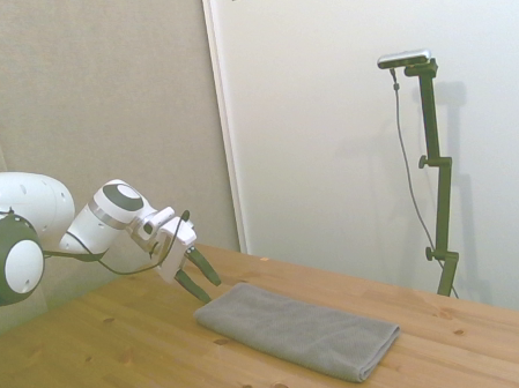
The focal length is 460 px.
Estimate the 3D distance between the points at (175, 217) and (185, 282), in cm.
16.5
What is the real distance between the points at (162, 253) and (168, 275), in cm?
6.1
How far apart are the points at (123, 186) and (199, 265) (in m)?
0.239
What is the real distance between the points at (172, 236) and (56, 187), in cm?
28.2
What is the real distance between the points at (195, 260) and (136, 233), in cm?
15.3
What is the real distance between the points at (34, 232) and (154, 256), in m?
0.369
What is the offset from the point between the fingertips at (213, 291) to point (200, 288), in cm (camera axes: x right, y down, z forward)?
-3.3, 0.0, 3.9
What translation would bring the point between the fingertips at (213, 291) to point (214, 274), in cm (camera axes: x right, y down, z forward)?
0.6, -4.4, -3.0
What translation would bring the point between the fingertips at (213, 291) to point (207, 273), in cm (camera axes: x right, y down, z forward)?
-0.9, -4.8, -3.7
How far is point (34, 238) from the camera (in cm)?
75.9
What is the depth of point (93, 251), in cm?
96.5
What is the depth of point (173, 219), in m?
0.985
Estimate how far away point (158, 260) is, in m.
1.073
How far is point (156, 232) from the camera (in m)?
0.995
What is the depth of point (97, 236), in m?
0.954
